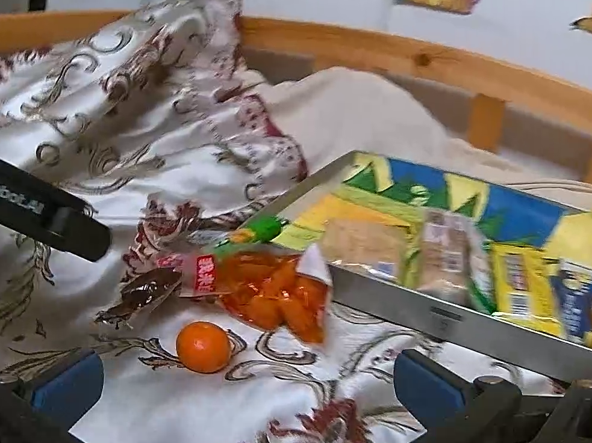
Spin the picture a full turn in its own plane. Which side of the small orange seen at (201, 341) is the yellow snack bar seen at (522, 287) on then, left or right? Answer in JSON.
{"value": "right"}
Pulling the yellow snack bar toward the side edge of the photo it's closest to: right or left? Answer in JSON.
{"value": "right"}
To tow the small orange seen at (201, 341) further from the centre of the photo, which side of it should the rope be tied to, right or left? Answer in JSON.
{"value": "left"}
